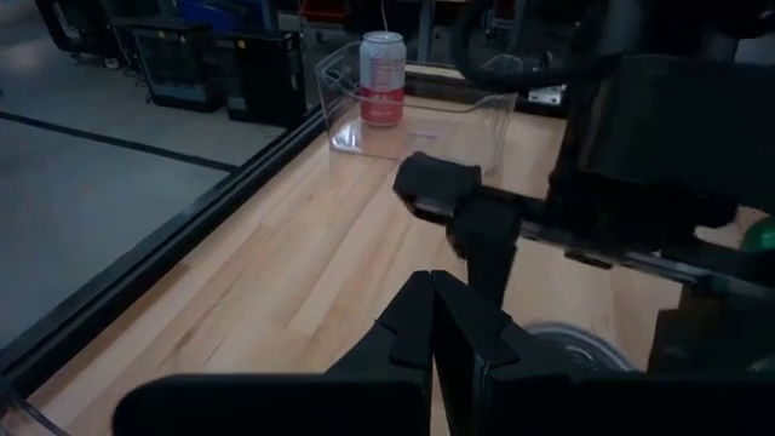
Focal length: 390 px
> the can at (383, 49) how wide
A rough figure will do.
60 mm.
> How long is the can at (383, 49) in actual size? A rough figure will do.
126 mm.
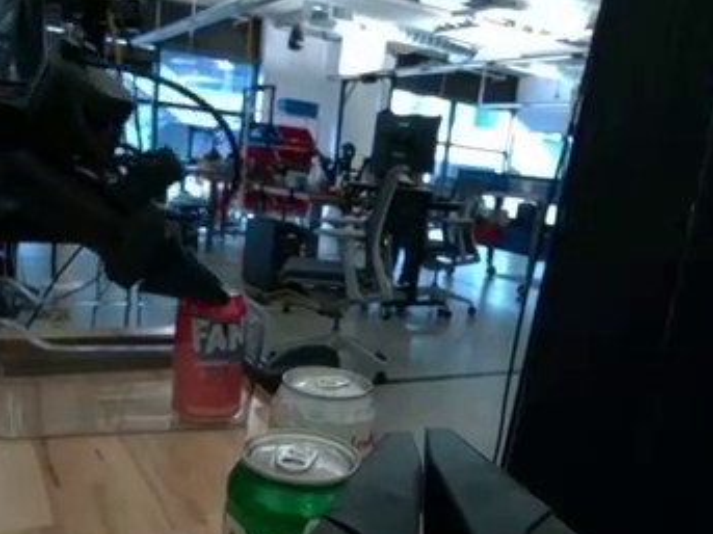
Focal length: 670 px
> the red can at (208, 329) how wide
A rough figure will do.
60 mm.
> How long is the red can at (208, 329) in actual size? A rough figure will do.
109 mm.
